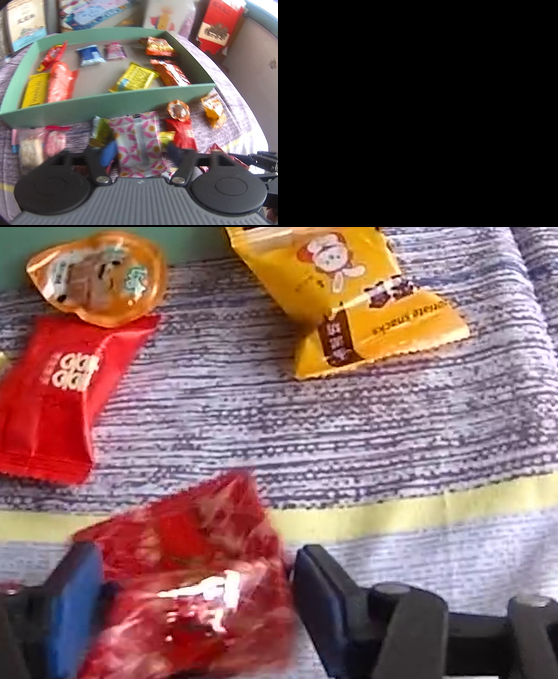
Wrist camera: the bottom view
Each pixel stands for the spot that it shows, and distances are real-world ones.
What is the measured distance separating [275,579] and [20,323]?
0.161 metres

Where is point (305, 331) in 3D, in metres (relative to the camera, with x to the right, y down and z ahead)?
(0.009, -0.039, 0.206)

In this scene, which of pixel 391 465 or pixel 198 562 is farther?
pixel 391 465

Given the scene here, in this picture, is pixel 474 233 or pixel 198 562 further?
pixel 474 233

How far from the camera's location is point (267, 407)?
20.4 cm

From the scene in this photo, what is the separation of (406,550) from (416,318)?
7.5cm

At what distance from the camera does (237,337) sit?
0.219m

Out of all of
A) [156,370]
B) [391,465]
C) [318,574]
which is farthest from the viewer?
[156,370]

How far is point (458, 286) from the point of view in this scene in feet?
0.714

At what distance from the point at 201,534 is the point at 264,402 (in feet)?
0.247

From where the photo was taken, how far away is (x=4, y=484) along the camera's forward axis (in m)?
0.197

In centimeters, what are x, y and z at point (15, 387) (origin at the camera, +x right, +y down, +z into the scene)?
(-8.6, -2.1, 19.8)

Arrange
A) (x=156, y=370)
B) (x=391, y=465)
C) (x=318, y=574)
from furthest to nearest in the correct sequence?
(x=156, y=370)
(x=391, y=465)
(x=318, y=574)

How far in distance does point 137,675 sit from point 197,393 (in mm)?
108

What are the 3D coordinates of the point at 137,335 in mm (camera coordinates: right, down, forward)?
(-47, -40, 210)

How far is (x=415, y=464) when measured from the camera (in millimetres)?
187

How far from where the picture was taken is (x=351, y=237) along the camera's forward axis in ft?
0.651

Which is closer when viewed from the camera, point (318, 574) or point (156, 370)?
point (318, 574)

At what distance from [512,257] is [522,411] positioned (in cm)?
6.9

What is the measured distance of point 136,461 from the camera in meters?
0.198

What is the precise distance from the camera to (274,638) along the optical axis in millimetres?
129

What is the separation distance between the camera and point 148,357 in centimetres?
21.8

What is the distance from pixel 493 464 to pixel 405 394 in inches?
1.47
